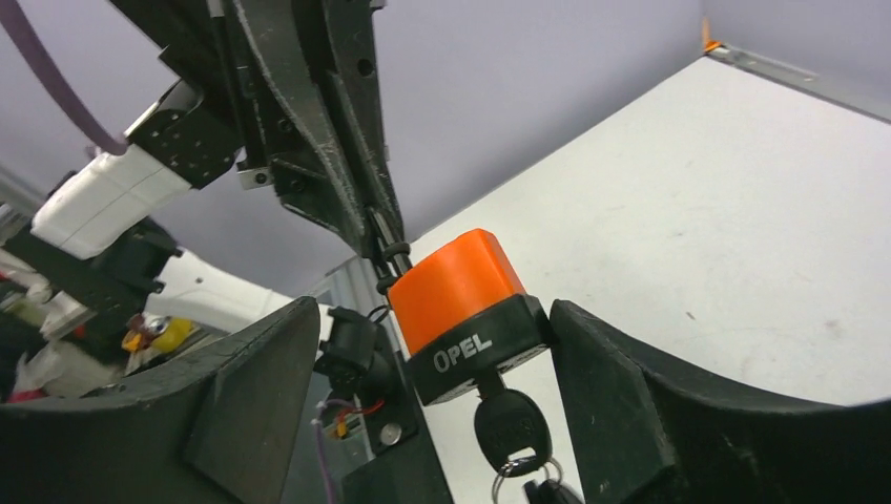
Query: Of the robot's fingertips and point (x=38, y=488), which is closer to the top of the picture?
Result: the robot's fingertips
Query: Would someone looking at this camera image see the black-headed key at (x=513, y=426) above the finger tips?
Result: no
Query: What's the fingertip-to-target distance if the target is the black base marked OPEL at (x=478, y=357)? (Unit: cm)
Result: 2.4 centimeters
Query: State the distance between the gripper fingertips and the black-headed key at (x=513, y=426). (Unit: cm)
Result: 4.4 centimeters
